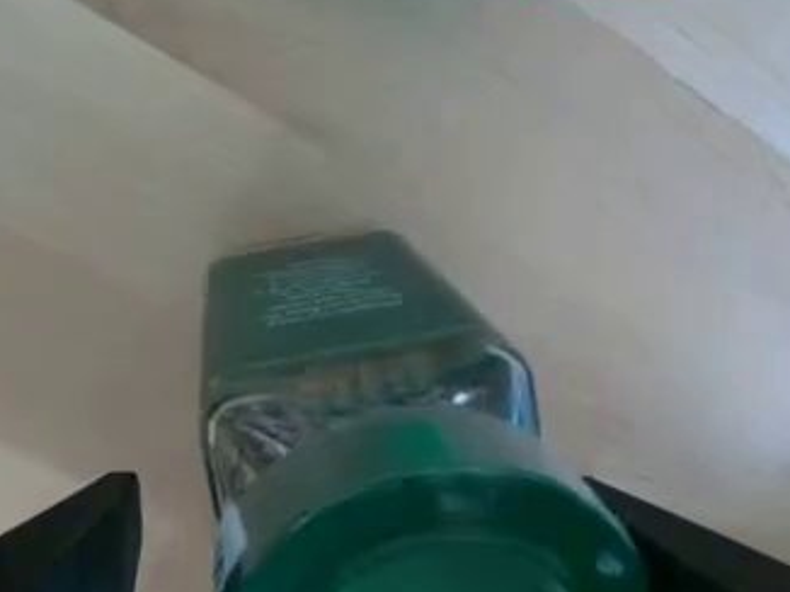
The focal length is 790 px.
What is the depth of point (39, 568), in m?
0.07
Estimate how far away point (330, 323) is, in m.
0.11
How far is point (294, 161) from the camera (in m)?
0.16
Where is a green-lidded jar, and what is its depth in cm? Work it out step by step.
Pixel: (413, 549)
Opposite edges: (220, 532), (617, 515)
Apparent size = sqrt((617 - 220)^2 + (532 - 515)^2) = 397 px
Real size: about 3.9 cm
Depth = focal length * real size / apparent size = 790 * 3.9 / 397 = 7.8 cm
